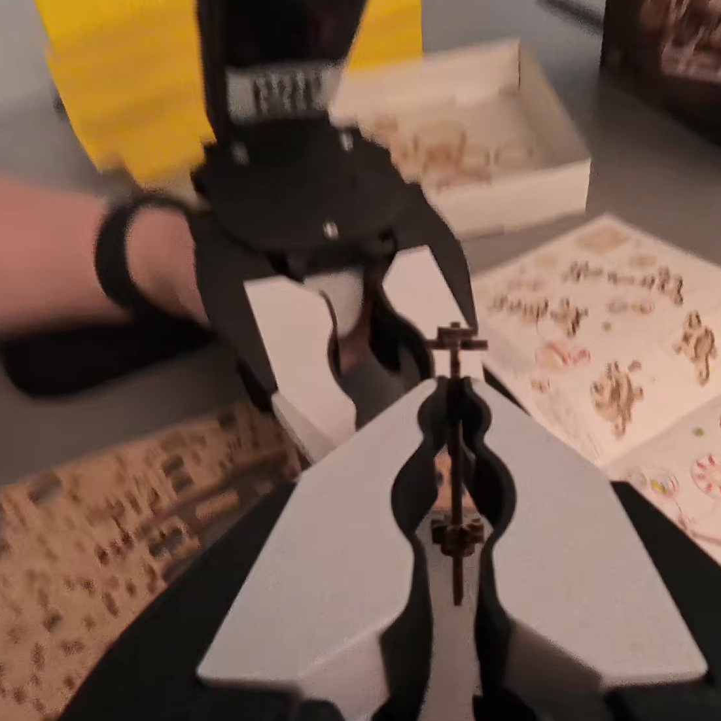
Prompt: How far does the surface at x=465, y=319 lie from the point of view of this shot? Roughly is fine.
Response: 20 cm.

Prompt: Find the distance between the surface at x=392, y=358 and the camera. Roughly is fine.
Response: 23 cm.

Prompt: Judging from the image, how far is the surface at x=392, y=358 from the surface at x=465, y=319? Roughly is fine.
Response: 4 cm.

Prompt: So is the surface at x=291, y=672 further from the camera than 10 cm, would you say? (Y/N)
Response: N.

